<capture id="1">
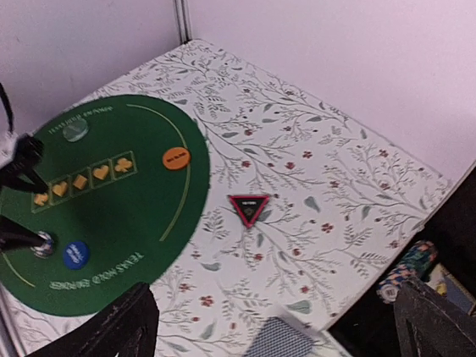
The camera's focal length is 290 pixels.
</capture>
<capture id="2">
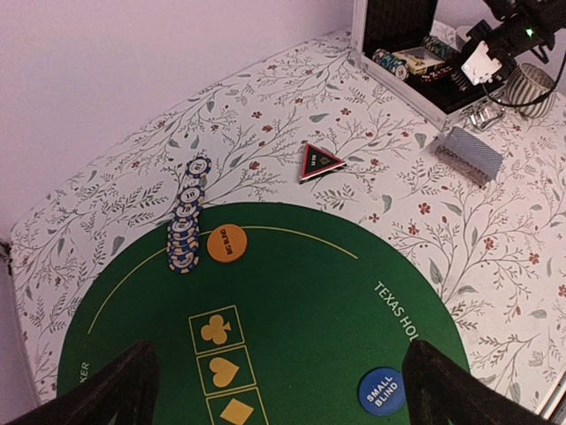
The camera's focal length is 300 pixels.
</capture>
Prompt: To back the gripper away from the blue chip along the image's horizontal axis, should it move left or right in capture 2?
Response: left

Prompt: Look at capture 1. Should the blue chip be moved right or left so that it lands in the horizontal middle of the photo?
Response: right

